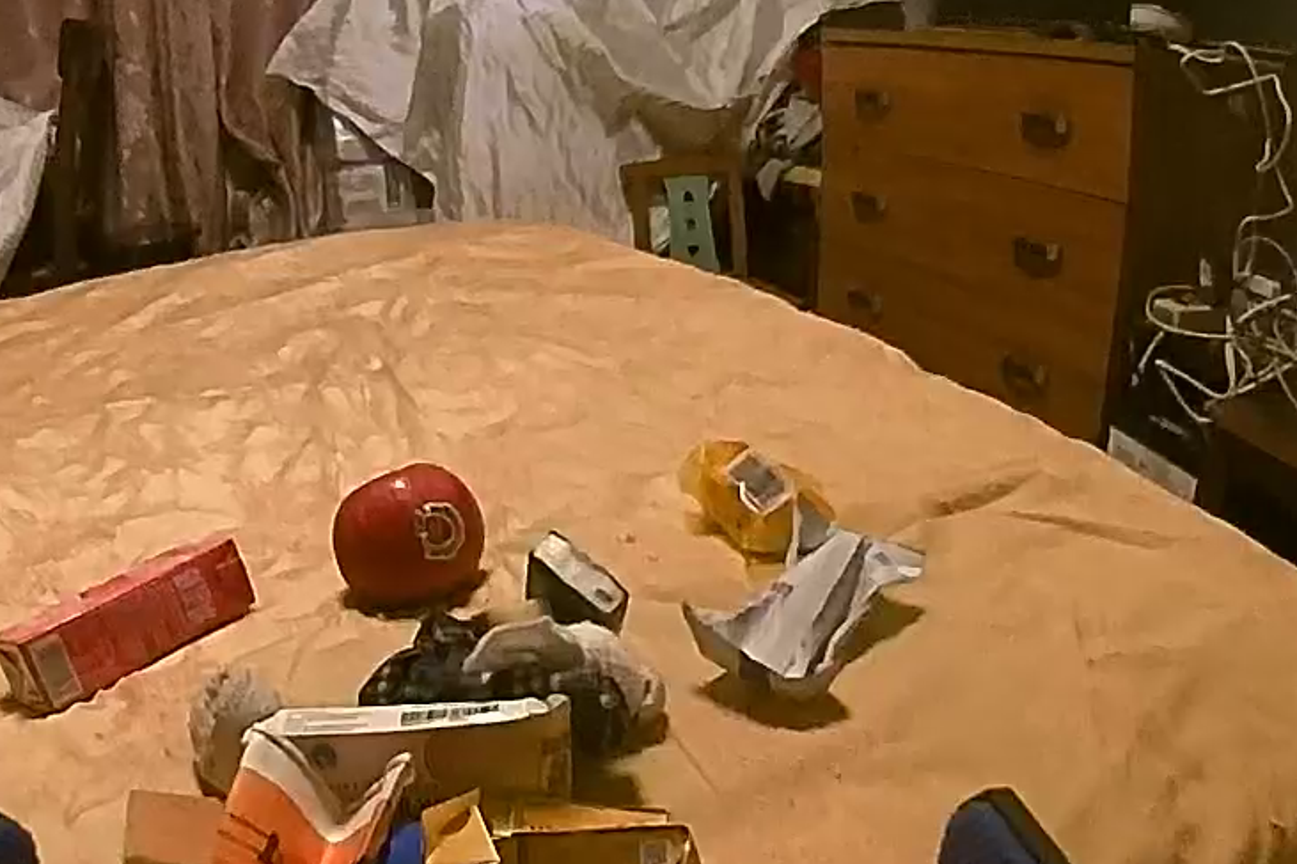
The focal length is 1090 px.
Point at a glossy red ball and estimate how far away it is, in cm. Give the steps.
Location: (412, 538)
Opposite edges: (336, 567), (482, 518)
Size in pixels = √((482 - 336)² + (567 - 518)²) = 154 px
Real size ≈ 7.7 cm
Depth = focal length · real size / size in pixels = 1090 · 7.7 / 154 = 54.5 cm
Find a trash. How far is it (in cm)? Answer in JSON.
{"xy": [417, 747], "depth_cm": 38.0}
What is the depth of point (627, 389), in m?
0.848
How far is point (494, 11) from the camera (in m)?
2.015
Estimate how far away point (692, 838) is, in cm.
36.2
